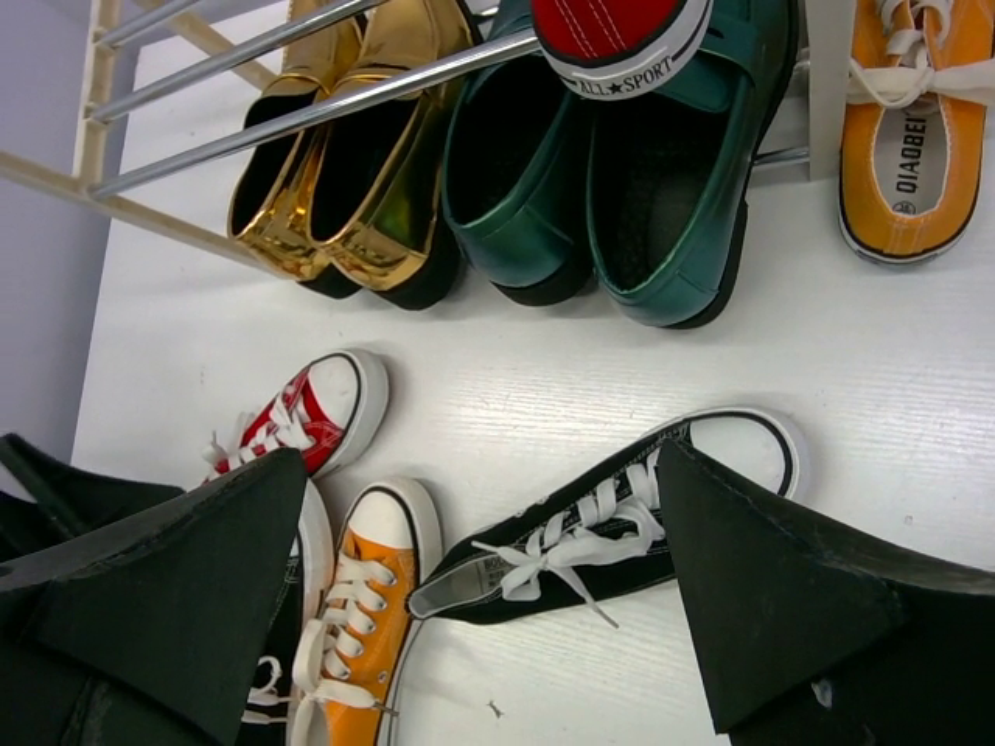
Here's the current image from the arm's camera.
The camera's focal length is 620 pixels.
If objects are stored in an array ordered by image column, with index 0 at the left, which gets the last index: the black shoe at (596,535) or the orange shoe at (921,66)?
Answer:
the orange shoe
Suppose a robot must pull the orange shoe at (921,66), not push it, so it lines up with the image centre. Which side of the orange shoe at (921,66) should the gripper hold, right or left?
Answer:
left
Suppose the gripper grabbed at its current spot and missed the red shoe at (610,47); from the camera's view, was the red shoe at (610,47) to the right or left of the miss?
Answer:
right
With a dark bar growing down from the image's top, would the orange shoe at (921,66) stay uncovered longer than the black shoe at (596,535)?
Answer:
no
